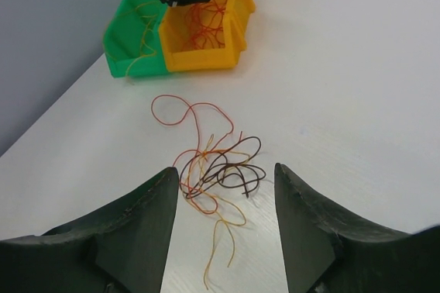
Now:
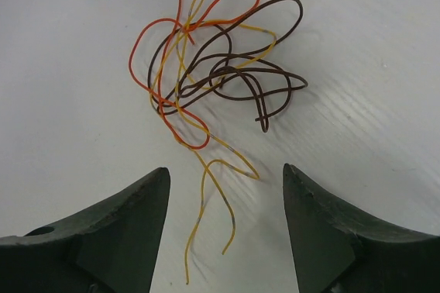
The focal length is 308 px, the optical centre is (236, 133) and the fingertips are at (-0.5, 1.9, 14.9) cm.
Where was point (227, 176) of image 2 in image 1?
[228, 228]
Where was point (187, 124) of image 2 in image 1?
[205, 200]
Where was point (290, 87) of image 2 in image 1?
[258, 178]
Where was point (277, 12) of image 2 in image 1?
[249, 144]
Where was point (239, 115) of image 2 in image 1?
[233, 194]
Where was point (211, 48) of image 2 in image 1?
[216, 162]
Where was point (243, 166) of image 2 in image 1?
[237, 221]
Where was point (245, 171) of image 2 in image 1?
[239, 224]
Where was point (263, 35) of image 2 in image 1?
[243, 155]
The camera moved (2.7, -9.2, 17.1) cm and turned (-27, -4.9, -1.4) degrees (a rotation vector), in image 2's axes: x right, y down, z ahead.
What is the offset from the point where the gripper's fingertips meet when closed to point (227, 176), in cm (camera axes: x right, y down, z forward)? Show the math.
In image 1: (228, 228)
Lens distortion: small
With the camera's turn undone = (228, 228) rotated by (27, 4.9, 1.4) degrees = (254, 80)
Parallax in y = 80 − 176 = -96 px
Pixels from centre = 80 − 133 = -53 px
Depth = (focal length × move down − pixels from centre × move ahead) ÷ parallax = (308 × (-9.2) − (-53) × 17.1) ÷ (-96) = (-2833.6 − (-906.3)) ÷ (-96) = -1927.3 ÷ (-96) = 20.1 cm
Right of the camera = (x − centre x) × depth ÷ focal length = (227 − 236) × 20.1 ÷ 308 = -0.6 cm
Down from the camera = (y − centre y) × depth ÷ focal length = (176 − 133) × 20.1 ÷ 308 = 2.8 cm
Offset = (right, down, depth) − fingertips = (-0.6, 2.8, 20.1) − (-0.5, 1.9, 14.9) = (-0.1, 0.9, 5.2) cm
Would the fingertips close on that exact spot? no
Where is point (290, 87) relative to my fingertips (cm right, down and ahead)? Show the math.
In image 1: (258, 178)
Lens distortion: small
With the camera's turn undone = (258, 178) rotated by (27, 4.9, 1.4) degrees = (287, 29)
Parallax in y = 29 − 87 = -58 px
Pixels from centre = 29 − 133 = -104 px
Depth = (focal length × move down − pixels from centre × move ahead) ÷ parallax = (308 × (-9.2) − (-104) × 17.1) ÷ (-58) = (-2833.6 − (-1778.4)) ÷ (-58) = -1055.2 ÷ (-58) = 18.2 cm
Right of the camera = (x − centre x) × depth ÷ focal length = (290 − 236) × 18.2 ÷ 308 = 3.2 cm
Down from the camera = (y − centre y) × depth ÷ focal length = (87 − 133) × 18.2 ÷ 308 = -2.7 cm
Offset = (right, down, depth) − fingertips = (3.2, -2.7, 18.2) − (-0.5, 1.9, 14.9) = (3.7, -4.6, 3.3) cm
Would the fingertips close on that exact spot? no
